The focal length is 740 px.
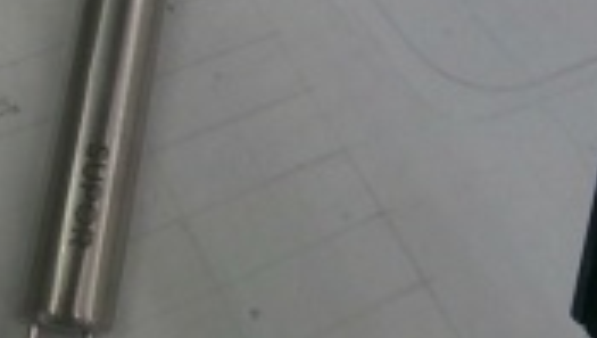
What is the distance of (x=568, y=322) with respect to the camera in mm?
203

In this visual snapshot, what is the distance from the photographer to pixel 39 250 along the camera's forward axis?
16.8cm

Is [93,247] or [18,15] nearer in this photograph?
[93,247]

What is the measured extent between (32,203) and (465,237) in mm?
112

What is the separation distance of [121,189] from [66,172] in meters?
0.014

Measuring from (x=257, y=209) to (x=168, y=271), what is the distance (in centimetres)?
2.8

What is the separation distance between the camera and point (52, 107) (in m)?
0.190

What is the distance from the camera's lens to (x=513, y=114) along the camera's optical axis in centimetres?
22.4

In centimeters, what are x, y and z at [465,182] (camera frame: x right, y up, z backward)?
(4.3, -0.4, -21.1)

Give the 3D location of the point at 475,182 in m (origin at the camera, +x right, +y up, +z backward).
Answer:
(0.046, -0.004, -0.212)

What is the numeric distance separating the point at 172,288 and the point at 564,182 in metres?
0.111

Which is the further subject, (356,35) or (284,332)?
(356,35)

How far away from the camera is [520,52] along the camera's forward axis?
0.764 feet

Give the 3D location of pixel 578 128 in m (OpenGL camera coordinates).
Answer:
(0.076, 0.012, -0.227)

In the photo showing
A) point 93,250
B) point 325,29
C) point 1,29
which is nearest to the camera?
point 93,250

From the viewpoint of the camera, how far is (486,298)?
0.200 metres

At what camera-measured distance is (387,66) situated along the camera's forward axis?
22.0 centimetres

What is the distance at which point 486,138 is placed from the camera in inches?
8.60

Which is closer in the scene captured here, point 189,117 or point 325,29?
point 189,117

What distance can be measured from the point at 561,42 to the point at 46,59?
151 mm

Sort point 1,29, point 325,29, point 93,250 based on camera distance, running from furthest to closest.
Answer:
point 325,29 > point 1,29 > point 93,250

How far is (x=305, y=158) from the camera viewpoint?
20.3cm

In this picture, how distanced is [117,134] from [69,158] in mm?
13
